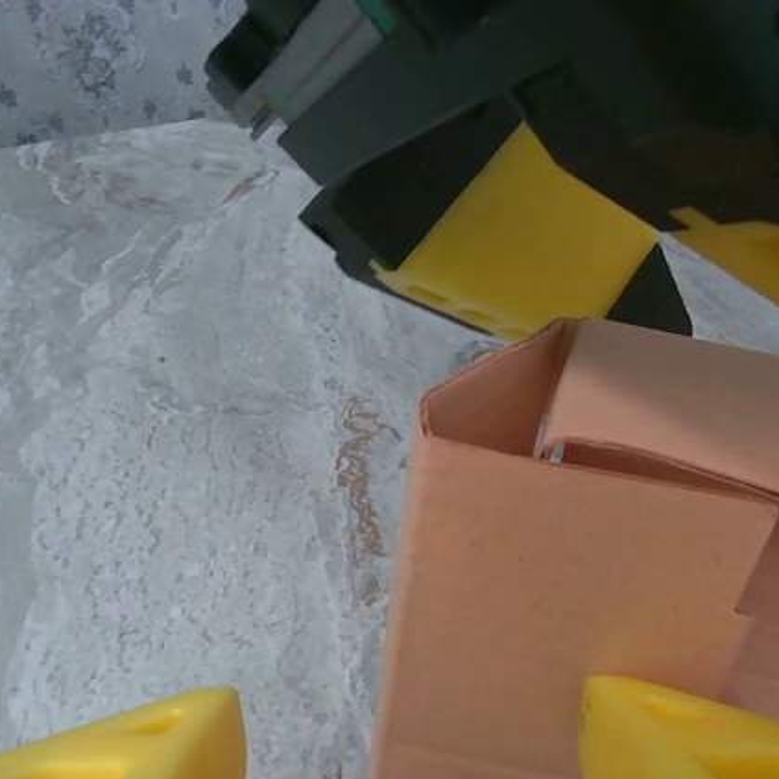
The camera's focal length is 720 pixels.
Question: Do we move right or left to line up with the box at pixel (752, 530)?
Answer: right

